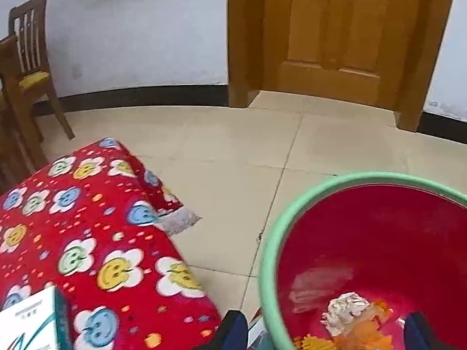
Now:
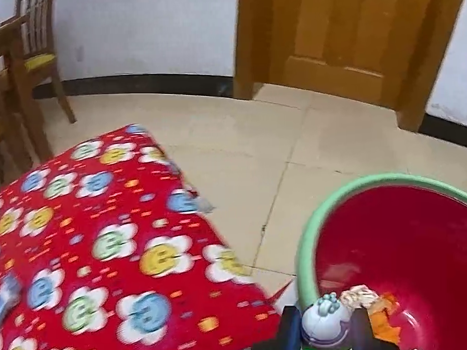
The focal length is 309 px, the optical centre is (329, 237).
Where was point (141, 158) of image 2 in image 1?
[109, 171]
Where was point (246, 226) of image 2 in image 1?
[240, 236]
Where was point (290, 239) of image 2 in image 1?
hidden
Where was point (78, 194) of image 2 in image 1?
[50, 210]
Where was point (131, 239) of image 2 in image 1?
[91, 254]
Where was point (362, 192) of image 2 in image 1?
[336, 192]
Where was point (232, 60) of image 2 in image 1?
[226, 68]
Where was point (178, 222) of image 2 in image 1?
[135, 235]
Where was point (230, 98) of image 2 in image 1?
[226, 107]
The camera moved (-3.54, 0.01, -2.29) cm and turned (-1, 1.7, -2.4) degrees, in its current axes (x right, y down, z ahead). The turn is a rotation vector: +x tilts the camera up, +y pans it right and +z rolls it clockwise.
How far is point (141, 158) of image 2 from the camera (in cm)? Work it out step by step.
Match in image 1: (109, 171)
Lens distortion: too large to triangulate
Depth ≈ 25.7 cm
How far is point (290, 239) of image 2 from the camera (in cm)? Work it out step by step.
Match in image 1: hidden, so can't triangulate
Depth ≈ 93.6 cm
